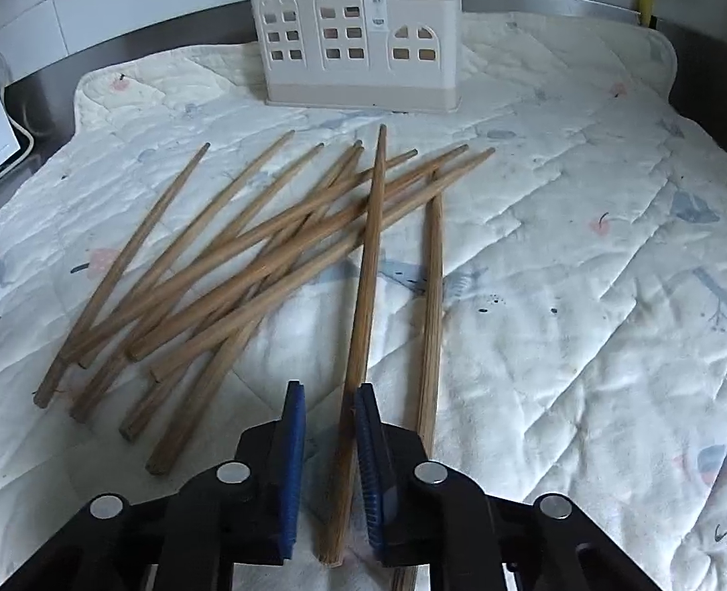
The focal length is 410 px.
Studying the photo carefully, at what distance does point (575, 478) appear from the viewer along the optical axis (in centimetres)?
11.3

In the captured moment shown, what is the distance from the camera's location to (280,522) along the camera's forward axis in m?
0.067

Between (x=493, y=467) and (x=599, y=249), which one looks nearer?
(x=493, y=467)

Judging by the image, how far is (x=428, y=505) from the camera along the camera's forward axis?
73 mm

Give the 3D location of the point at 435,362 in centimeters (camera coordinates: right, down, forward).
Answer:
(2.6, 2.4, 14.7)

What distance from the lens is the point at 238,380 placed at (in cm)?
15.2

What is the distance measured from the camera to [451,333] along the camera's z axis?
0.162 meters

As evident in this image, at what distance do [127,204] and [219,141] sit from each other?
0.102 meters

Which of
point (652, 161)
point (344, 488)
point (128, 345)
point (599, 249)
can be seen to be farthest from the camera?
point (652, 161)

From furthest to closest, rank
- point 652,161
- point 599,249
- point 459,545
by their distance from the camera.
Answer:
point 652,161 > point 599,249 > point 459,545

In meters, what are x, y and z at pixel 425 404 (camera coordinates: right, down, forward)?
(0.021, 0.037, 0.136)

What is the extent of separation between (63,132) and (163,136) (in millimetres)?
315

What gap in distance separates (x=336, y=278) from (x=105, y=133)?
0.414m

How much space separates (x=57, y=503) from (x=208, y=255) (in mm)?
142

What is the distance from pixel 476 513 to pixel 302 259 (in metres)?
0.150

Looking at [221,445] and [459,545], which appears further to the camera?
[221,445]

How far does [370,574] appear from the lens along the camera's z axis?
0.099 metres

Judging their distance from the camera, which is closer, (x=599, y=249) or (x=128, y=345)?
(x=128, y=345)

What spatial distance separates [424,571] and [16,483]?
0.162 m

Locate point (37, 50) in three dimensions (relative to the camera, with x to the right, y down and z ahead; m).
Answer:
(-0.481, -0.375, 0.393)

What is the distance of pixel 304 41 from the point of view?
1.051 ft

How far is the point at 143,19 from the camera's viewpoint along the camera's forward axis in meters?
0.390

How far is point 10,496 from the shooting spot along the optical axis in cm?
10.8
